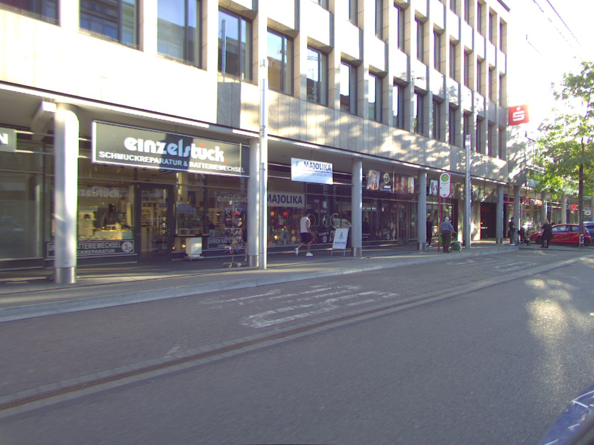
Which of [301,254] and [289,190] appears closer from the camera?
[301,254]

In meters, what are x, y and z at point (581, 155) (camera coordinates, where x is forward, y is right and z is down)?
(22.09, 16.71, -3.81)

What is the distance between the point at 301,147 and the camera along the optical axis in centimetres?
1303

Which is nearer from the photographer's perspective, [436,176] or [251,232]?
[251,232]

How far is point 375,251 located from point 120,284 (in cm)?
1135

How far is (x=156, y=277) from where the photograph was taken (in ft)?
28.9

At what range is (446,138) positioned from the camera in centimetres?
1905

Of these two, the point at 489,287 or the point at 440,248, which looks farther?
the point at 440,248

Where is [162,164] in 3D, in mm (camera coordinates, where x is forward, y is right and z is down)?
(9443, -3501, -1454)

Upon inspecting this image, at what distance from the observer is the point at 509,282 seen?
9600 mm

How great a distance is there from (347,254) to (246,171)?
5.94 m

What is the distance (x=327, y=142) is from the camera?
1303 cm

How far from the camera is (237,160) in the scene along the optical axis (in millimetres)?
10971

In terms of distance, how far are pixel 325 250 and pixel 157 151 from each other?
9550mm

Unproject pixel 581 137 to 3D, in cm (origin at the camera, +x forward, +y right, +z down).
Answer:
(2344, 1773, -514)

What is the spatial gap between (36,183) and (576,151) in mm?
27883

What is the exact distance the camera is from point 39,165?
404 inches

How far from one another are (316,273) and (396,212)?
1387cm

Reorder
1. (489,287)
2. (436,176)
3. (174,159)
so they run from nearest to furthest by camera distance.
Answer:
(489,287), (174,159), (436,176)

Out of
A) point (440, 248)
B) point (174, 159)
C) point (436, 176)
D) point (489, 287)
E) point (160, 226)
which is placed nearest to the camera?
point (489, 287)

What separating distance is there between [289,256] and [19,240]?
28.1 ft

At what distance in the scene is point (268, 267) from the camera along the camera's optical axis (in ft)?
34.7

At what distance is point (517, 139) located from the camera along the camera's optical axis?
2572 centimetres
